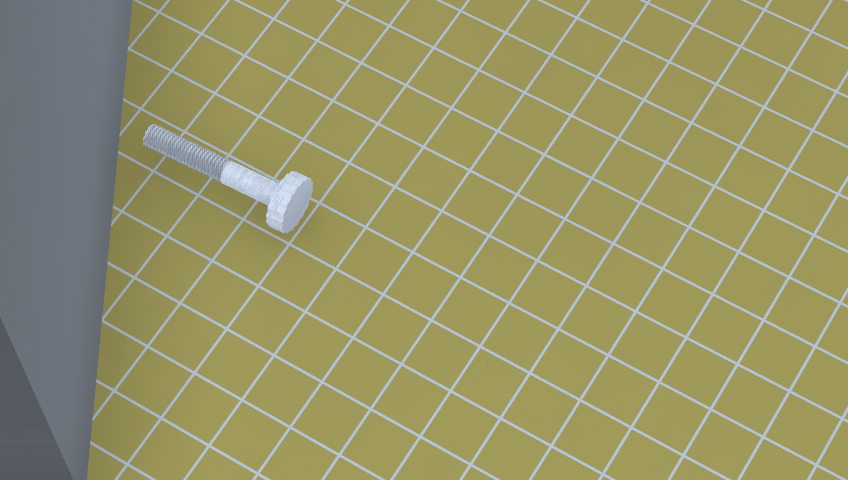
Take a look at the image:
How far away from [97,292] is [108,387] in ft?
0.096

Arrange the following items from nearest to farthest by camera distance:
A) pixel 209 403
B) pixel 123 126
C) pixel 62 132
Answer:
1. pixel 62 132
2. pixel 209 403
3. pixel 123 126

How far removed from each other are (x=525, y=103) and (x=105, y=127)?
0.449ft

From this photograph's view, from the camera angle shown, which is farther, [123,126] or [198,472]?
[123,126]

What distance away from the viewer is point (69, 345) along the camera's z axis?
0.565 m

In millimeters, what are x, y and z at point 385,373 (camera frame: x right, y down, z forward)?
(-12, 41, 605)

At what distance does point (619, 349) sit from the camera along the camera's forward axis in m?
0.608

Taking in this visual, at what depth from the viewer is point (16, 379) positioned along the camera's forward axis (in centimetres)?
51.1

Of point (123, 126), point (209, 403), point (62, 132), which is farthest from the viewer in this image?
point (123, 126)

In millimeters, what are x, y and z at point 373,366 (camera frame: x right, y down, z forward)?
(-15, 39, 607)

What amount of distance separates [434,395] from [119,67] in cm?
15.4

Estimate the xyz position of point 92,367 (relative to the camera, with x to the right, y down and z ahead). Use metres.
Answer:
(-0.100, 0.039, 0.600)

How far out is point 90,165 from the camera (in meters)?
0.598

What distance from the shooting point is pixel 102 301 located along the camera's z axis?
0.617 m

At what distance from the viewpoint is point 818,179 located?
636mm

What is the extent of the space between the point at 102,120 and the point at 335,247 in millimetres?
83

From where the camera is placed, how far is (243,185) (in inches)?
24.61

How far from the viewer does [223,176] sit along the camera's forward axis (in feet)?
2.057

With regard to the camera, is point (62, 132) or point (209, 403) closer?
point (62, 132)

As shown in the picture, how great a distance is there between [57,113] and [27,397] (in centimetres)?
8.2

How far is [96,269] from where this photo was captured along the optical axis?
60.7 centimetres

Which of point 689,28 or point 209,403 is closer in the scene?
point 209,403
